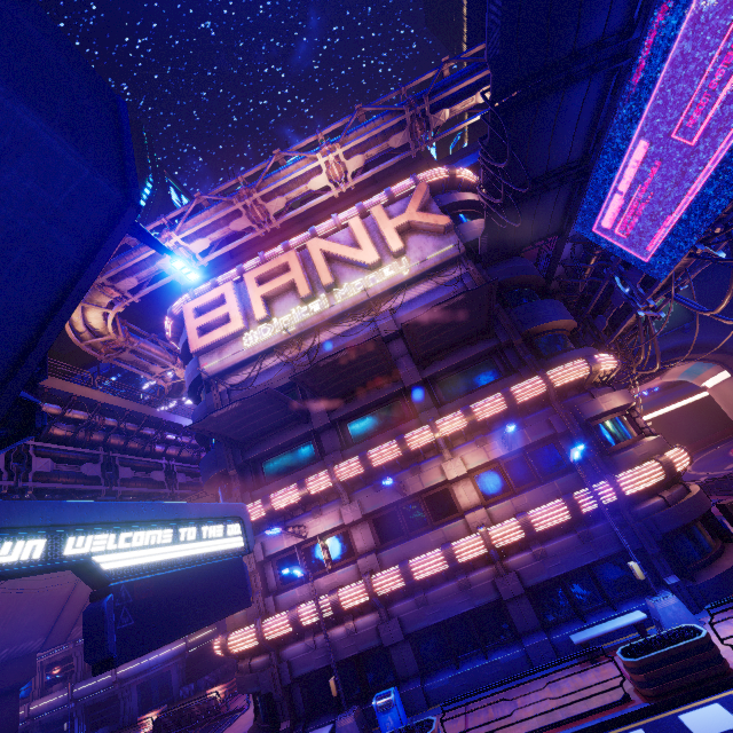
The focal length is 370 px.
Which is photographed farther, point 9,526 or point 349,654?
point 349,654

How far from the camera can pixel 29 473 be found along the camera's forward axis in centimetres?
1805

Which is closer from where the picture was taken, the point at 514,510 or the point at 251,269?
the point at 514,510

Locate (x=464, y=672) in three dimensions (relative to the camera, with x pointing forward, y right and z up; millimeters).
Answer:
(13562, 3624, -11337)

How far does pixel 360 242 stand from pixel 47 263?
54.5ft

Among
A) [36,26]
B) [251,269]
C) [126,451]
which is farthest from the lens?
[126,451]

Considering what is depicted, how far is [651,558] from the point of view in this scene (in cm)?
1319

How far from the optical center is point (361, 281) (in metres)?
19.5

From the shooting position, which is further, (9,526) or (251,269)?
(251,269)

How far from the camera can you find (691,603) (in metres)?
12.4

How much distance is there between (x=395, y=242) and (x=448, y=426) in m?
9.76

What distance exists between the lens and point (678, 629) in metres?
10.2

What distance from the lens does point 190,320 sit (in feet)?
68.3

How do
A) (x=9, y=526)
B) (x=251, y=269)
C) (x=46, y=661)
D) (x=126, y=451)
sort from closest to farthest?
(x=9, y=526) → (x=251, y=269) → (x=126, y=451) → (x=46, y=661)

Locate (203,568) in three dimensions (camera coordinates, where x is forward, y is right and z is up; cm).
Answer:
(526, -234, -290)

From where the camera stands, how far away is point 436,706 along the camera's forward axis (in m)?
13.4

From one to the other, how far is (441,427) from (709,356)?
38.9 m

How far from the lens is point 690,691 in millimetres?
9000

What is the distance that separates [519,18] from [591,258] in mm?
12922

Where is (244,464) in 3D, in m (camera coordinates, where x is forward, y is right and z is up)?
(18.92, -6.30, -5.06)

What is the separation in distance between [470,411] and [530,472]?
3749 mm

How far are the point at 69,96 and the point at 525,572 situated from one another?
17787 millimetres

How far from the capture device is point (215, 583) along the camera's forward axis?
5359 millimetres
